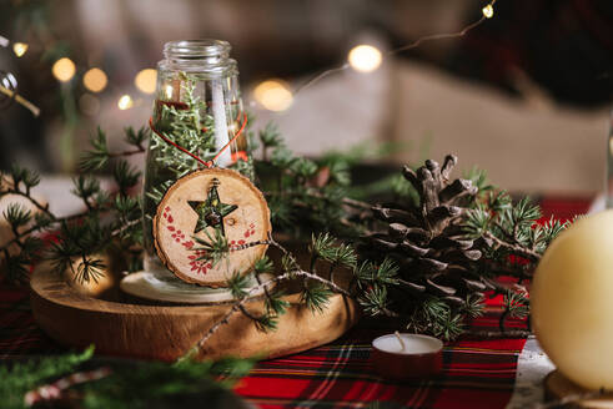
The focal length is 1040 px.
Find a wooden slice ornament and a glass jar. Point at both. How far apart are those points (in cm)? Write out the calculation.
Wooden slice ornament: at (209, 222), depth ≈ 60.0 cm
Glass jar: at (192, 122), depth ≈ 61.3 cm
Gap in the image plane ≈ 5.9 cm
Depth gap = 61.3 - 60.0 = 1.3 cm
Distance = √(gap in the image plane² + depth gap²) = √(5.9² + 1.3²) = 6.0 cm
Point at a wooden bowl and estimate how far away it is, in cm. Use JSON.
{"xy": [177, 324], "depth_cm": 55.5}
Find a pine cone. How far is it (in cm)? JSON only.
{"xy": [431, 236], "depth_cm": 59.2}
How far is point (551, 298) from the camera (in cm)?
50.7
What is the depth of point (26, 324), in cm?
63.9
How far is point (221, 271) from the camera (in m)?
0.598
